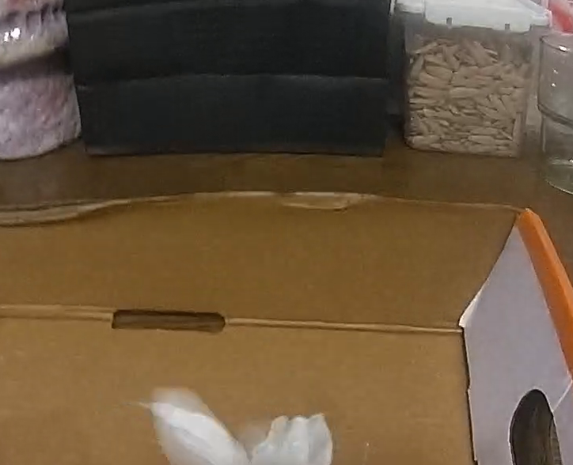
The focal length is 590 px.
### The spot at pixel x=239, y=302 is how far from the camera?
Depth: 28.1 centimeters.

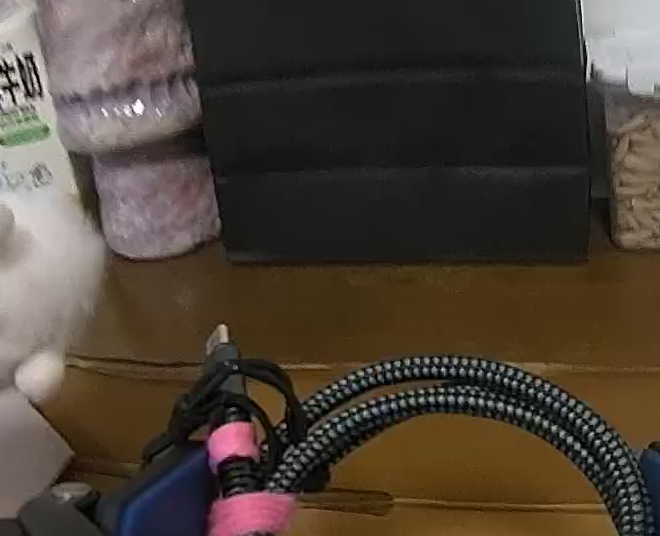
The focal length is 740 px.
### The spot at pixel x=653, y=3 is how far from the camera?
Depth: 47.4 centimeters.

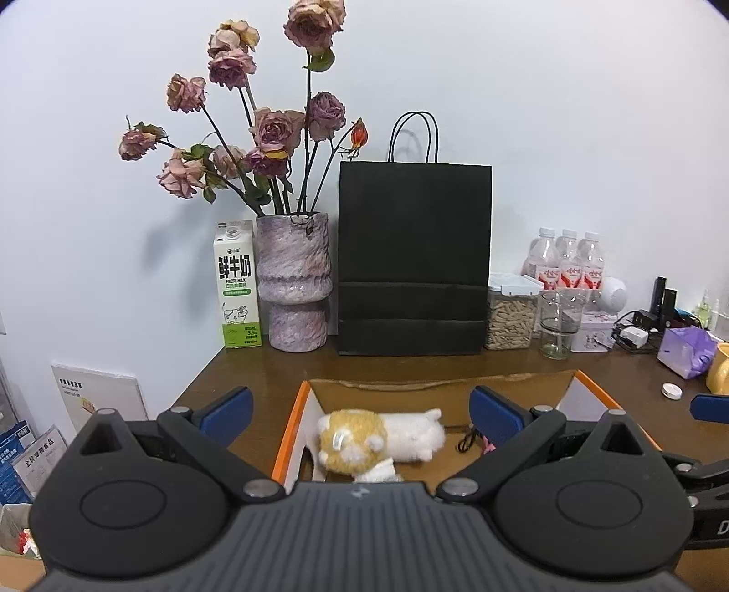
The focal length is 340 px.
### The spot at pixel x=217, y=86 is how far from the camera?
Depth: 56.9 centimeters.

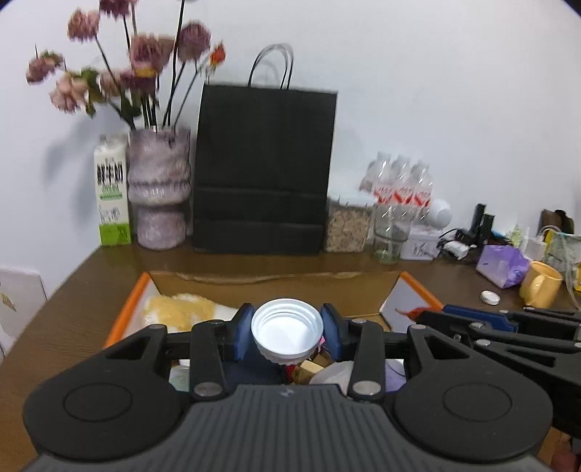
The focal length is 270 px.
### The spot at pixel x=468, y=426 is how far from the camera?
Depth: 3.8 centimeters.

